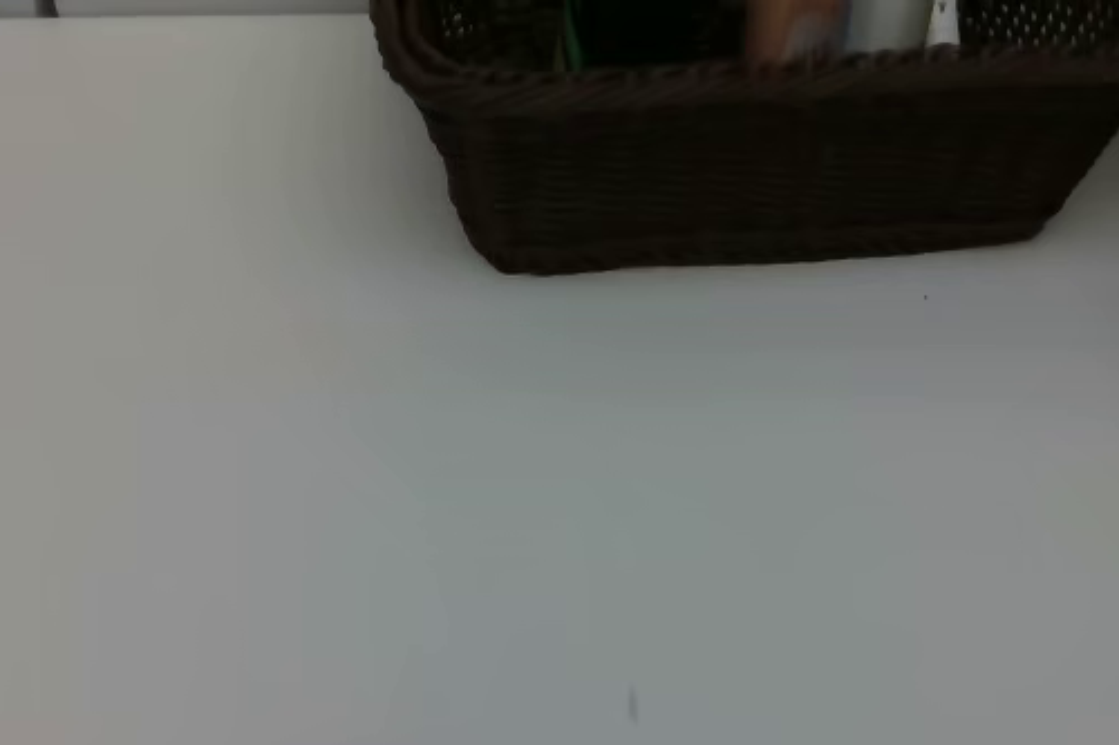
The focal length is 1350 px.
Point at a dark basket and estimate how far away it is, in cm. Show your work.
Position in the image: (712, 162)
Endpoints: (433, 137), (1111, 137)
Apparent span = 1111 - 433 = 678 px
True span ≈ 24.6 cm
Depth = focal length · true span / apparent span = 1350 · 24.6 / 678 = 49.0 cm
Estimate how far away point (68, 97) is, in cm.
57.5
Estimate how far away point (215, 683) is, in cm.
42.0
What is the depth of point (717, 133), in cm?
46.9
